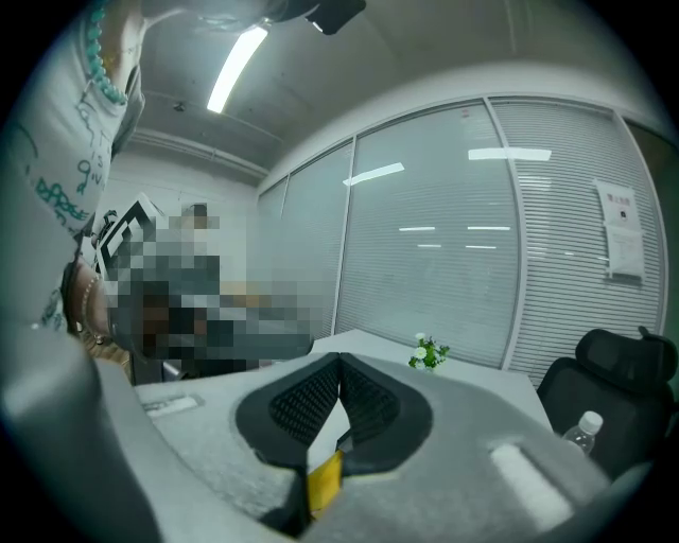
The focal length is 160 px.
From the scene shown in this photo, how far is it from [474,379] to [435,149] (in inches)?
50.46

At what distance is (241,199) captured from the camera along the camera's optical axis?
259.1cm

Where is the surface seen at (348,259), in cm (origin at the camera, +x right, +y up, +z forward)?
(5.8, 9.7, 119.8)

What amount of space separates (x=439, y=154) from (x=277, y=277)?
1.961 meters

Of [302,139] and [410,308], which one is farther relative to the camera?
[302,139]

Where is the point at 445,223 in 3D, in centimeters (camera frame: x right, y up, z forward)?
(57.2, 26.9, 77.0)

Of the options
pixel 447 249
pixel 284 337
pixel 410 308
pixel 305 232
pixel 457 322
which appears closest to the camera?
pixel 284 337

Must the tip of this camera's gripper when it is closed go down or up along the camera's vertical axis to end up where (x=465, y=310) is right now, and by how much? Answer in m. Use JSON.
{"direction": "down", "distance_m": 0.138}

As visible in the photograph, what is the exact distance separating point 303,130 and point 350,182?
1.671m

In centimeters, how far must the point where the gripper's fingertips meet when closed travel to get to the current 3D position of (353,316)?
105.4

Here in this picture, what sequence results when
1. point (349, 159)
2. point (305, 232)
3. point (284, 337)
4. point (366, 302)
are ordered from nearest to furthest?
point (284, 337), point (366, 302), point (349, 159), point (305, 232)

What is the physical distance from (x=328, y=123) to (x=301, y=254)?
168.3cm

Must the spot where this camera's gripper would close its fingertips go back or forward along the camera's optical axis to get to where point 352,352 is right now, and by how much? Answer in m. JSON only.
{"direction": "forward", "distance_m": 0.615}

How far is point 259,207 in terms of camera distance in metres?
2.628

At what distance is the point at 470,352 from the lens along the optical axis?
2.046 ft

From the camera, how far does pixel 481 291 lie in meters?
0.632

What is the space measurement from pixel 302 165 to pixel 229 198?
1.698m

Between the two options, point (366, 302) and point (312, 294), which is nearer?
point (366, 302)

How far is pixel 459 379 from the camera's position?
1.585 feet

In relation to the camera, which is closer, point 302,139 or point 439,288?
point 439,288

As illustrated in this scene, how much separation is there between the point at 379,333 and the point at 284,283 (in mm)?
1209

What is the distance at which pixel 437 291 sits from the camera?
0.776 meters

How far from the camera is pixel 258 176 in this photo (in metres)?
2.524

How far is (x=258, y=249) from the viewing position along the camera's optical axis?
7.843ft

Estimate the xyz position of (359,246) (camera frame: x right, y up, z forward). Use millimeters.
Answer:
(132, 185, 1144)

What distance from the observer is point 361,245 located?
113.3cm

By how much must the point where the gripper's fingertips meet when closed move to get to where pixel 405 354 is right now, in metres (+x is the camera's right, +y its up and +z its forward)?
(0.333, -0.363, 0.616)
